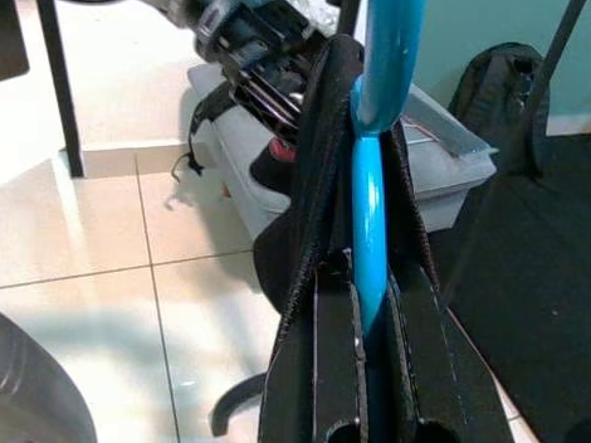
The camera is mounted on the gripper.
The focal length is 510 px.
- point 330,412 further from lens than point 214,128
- no
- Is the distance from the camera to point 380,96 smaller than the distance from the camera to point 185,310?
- yes
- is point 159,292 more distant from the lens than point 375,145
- yes
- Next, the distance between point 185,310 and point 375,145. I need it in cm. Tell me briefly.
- Looks like 107.5 cm.
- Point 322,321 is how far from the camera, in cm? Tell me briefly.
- Looks like 7.6 cm.
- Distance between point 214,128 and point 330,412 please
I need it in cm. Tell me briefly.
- Close to 103.2 cm.
